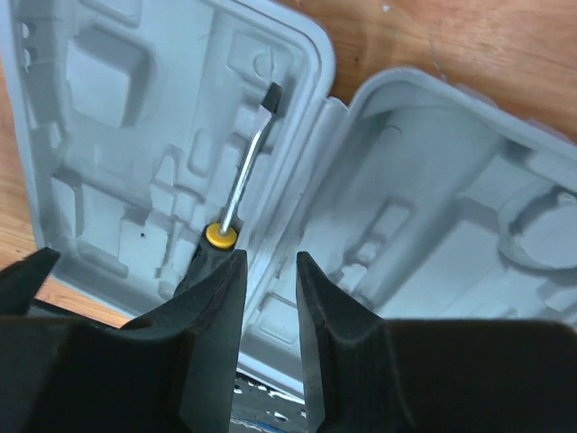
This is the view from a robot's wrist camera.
The surface at x=76, y=248 — depth?
216 millimetres
The surface at x=82, y=326 is how far from the camera?
35 millimetres
How far off is the surface at x=103, y=280 from the surface at x=101, y=39?
148 millimetres
How far is the surface at x=101, y=39 from me, looking through this camera?
137 millimetres
